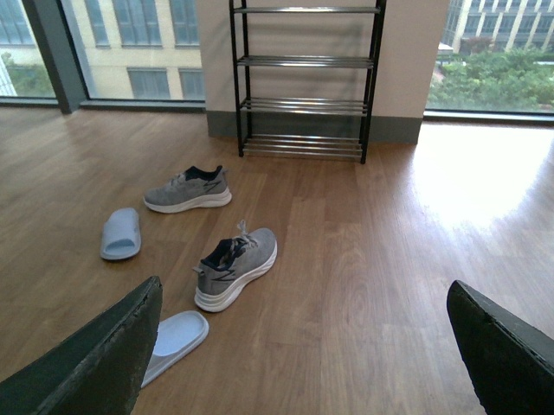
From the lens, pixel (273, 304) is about 74.7 centimetres away.
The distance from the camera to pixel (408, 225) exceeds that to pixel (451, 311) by 90.6 centimetres.
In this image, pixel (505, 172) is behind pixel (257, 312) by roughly 56.0 centimetres.
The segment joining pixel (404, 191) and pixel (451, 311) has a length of 115.1 centimetres.
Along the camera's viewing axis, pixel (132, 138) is 158.6 centimetres out.
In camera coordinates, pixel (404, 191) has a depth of 117.7 centimetres.
